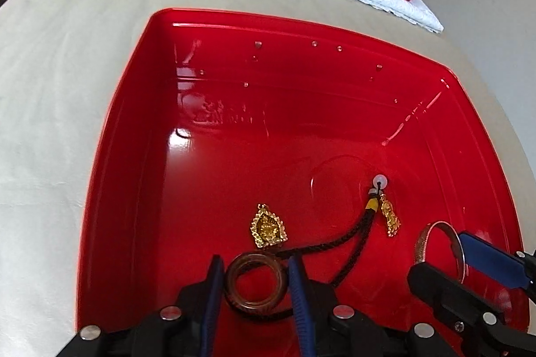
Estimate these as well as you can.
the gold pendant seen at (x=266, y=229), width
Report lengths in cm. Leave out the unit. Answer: 2.0
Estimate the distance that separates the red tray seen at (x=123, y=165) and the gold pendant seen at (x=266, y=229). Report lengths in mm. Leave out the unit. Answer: 88
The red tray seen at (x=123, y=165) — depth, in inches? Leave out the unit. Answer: 4.6
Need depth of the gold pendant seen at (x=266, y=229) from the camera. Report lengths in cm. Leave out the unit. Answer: 15.9
